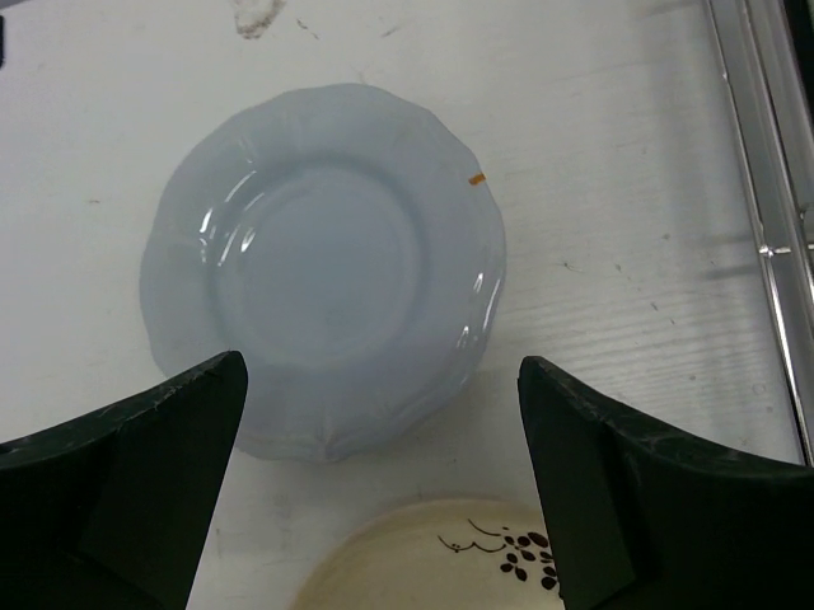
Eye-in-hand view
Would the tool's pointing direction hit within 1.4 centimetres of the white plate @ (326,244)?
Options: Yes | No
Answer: No
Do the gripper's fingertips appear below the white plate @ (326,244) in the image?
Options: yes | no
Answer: yes
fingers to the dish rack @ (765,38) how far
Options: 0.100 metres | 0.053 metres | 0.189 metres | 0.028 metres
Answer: 0.189 metres
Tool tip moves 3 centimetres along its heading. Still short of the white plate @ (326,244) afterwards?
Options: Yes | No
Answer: Yes
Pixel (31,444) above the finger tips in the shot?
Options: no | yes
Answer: no
